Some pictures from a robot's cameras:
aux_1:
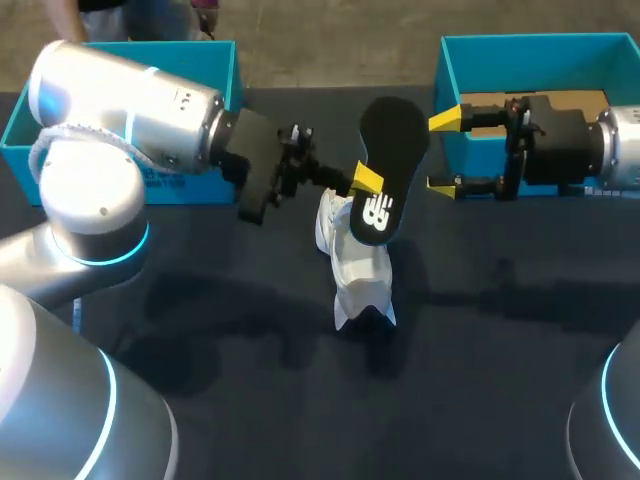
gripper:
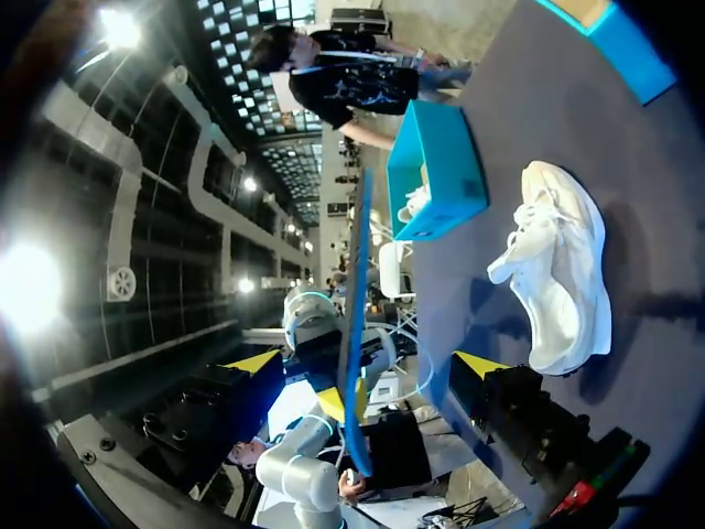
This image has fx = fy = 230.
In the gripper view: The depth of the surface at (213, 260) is 18.0 ft.
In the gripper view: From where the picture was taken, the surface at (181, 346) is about 13.7 ft away.
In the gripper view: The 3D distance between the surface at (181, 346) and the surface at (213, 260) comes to 8.4 ft.
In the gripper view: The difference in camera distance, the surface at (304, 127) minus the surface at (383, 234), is 11.3 ft.
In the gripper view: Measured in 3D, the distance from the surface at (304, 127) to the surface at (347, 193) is 8.9 ft.
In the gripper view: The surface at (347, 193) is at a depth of 23.4 ft.
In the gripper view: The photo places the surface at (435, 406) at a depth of 2.5 ft.
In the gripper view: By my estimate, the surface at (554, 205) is 0.7 ft from the camera.
